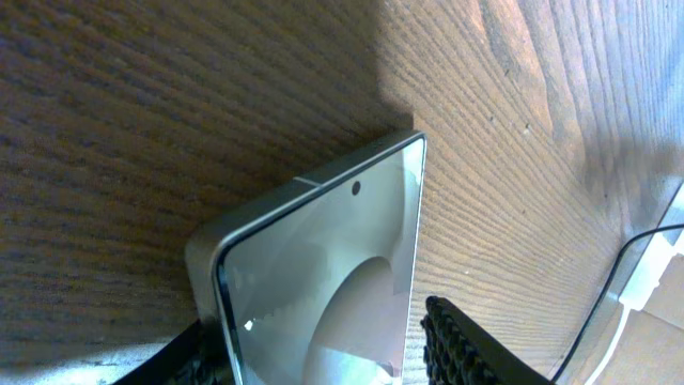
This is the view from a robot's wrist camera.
Right now, the phone is 23 mm from the gripper tips.
